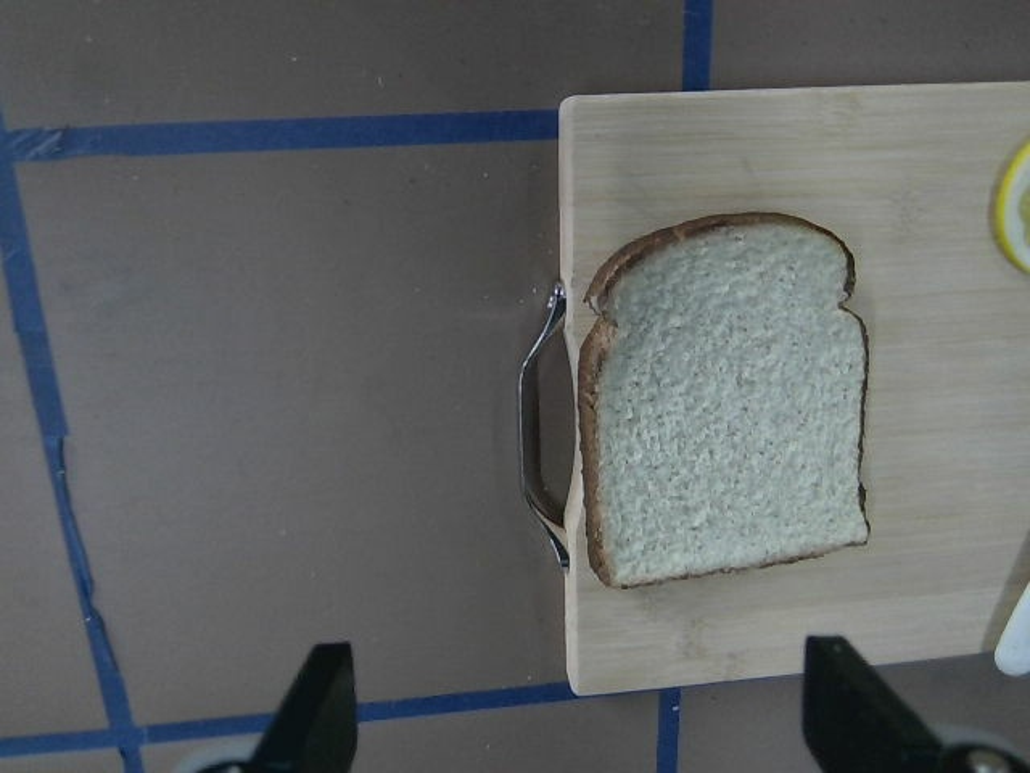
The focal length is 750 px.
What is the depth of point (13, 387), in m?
0.27
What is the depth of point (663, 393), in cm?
26.7
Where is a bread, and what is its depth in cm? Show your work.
Pixel: (725, 355)
Edges: (711, 217), (736, 569)
Size in the image = √((736 - 711)² + (569 - 217)²) = 353 px
True size ≈ 13.3 cm
Depth = focal length × true size / size in the image = 750 × 13.3 / 353 = 28.3 cm
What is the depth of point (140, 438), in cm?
27.8
